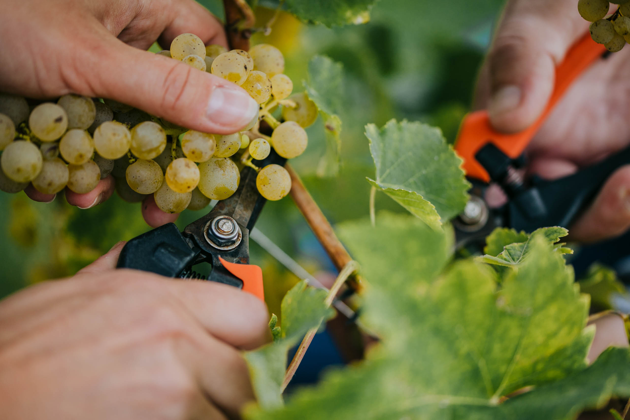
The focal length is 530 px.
Q: how wide would u say the yellow-green grape at (218,178) is
(Unit: millimetres)
A: Approximately 14 mm.
Q: How far are the pruning shears at (208,241) and the yellow-green grape at (218,178) from each other in millimetres?
A: Approximately 21 mm.
